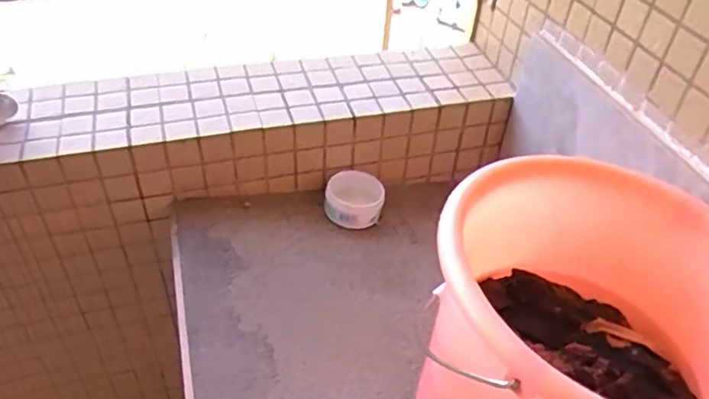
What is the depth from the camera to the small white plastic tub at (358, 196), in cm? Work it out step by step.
Edges: (323, 200), (385, 200)
Physical size parallel to the image plane: about 10.4 cm
Size in the image = 385 - 323 = 62 px
Focal length: about 590 px
Distance = focal length * physical size / size in the image = 590 * 10.4 / 62 = 99.0 cm
